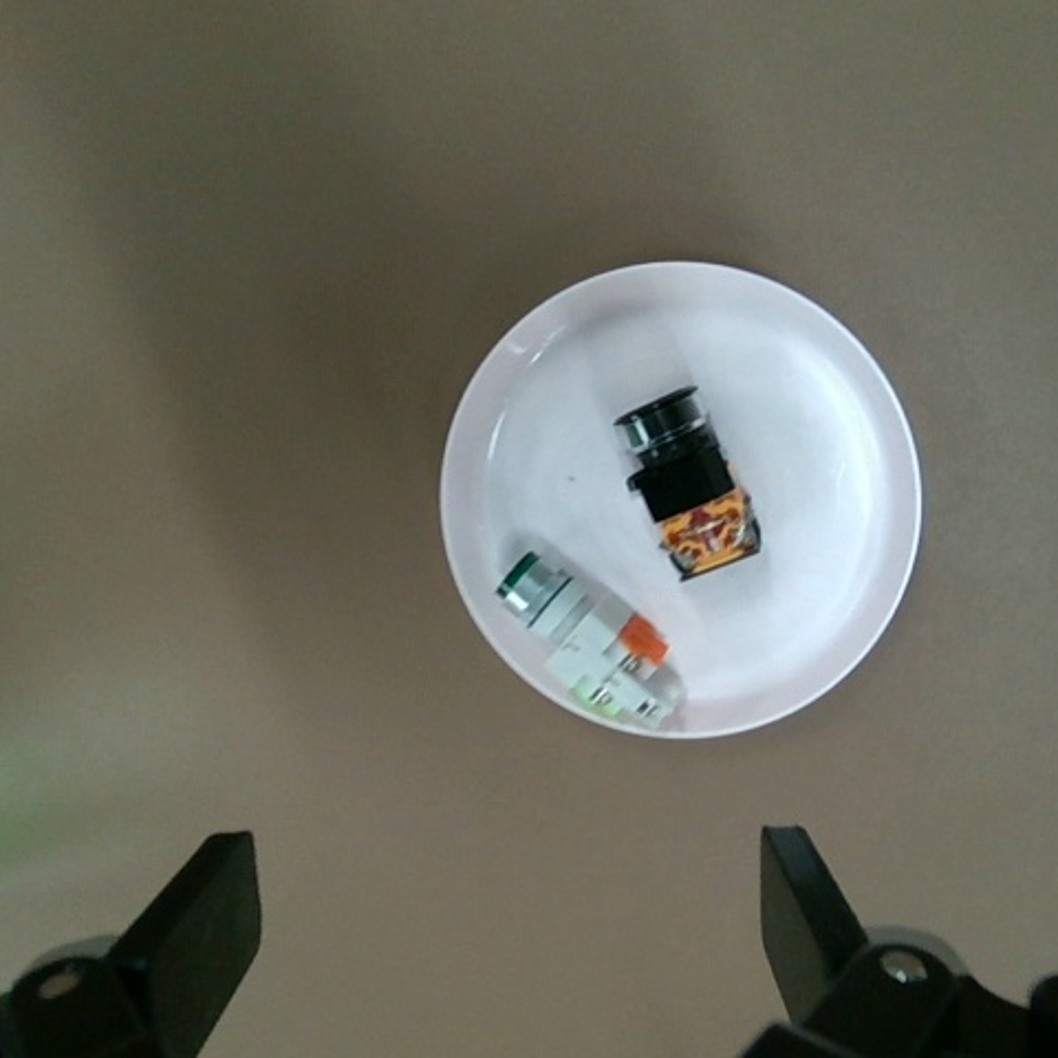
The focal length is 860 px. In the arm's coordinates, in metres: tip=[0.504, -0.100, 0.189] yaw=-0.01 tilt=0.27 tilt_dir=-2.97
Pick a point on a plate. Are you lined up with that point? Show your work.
Plate: at (768, 629)
Where the gripper would land: (657, 603)
Error right in the image ≈ 0.044 m
Error up in the image ≈ -0.009 m
Image right, in the arm's axes = (cos(yaw), sin(yaw)) = (cos(-0.01), sin(-0.01)) = (1.000, -0.010)
Image up, in the arm's axes = (-sin(yaw), cos(yaw)) = (0.010, 1.000)
Move = error right * image right + error up * image up = 0.044 * (1.000, -0.010) + (-0.009) * (0.010, 1.000) = (0.044, -0.009) m
Target = tip + move = (0.504, -0.100) + (0.044, -0.009) = (0.548, -0.109) m
Length of the move = sqrt(0.044^2 + (-0.009)^2) = 0.045 m
Lined up (within 0.02 m)? 0.045 >= 0.02, so no
